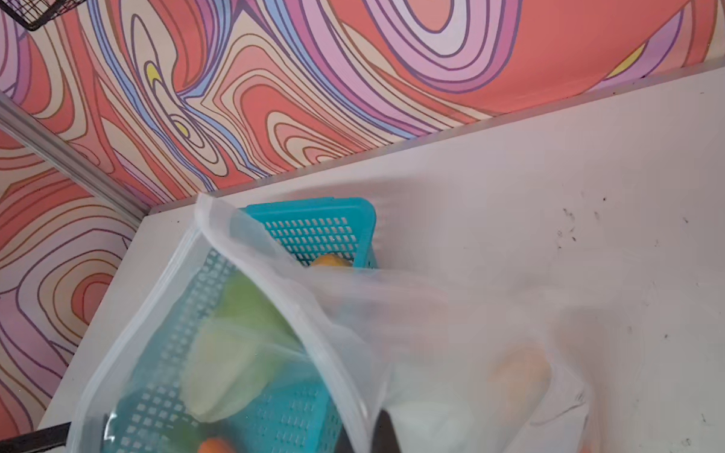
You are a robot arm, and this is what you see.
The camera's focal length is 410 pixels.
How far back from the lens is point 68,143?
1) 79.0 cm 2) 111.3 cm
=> 1
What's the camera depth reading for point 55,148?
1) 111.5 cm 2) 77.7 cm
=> 2
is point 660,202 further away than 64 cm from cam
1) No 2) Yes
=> 1
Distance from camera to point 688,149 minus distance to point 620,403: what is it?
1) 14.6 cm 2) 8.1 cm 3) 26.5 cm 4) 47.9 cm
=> 2
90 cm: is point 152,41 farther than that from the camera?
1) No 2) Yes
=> 1
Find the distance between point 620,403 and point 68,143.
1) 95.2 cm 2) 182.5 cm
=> 1
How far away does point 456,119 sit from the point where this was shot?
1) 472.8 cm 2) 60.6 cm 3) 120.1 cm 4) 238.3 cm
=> 2
